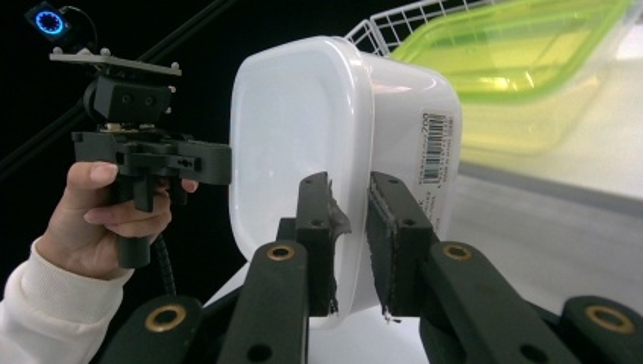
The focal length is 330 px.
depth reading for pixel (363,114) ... 10 cm
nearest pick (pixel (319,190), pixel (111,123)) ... pixel (319,190)
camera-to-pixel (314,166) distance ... 14 cm
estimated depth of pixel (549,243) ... 34 cm
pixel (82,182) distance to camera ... 22 cm
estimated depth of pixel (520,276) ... 33 cm
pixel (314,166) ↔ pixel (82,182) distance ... 18 cm
